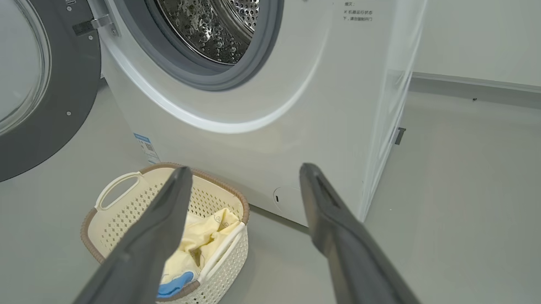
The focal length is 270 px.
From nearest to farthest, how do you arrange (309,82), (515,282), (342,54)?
(342,54)
(309,82)
(515,282)

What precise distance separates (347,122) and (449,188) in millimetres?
431

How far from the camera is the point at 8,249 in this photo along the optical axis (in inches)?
24.34

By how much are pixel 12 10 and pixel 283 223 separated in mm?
609

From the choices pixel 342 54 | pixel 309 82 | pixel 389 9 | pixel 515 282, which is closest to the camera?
pixel 389 9

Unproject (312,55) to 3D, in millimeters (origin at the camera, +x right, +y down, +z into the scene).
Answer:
(50, -117, 331)

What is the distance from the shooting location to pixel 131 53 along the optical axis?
1.706 feet

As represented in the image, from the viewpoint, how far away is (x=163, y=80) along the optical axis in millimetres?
528

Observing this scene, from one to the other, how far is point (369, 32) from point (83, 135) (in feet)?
3.491

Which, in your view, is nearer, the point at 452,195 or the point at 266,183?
the point at 266,183

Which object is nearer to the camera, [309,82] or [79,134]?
[309,82]

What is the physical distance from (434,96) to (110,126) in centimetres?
115.2

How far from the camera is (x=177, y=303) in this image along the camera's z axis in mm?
380

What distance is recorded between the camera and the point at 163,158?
70.8 centimetres

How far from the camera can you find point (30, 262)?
583mm

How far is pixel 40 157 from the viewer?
473 millimetres

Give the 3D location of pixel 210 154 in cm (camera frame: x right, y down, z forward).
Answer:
(-12.7, 0.5, 57.3)

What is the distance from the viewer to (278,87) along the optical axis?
39.6 cm

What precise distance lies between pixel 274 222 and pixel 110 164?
22.10 inches

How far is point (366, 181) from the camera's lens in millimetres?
415

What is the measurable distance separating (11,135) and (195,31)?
1.212 ft

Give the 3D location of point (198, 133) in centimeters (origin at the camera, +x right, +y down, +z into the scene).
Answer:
(-14.7, -3.7, 54.6)

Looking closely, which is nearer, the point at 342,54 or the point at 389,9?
the point at 389,9
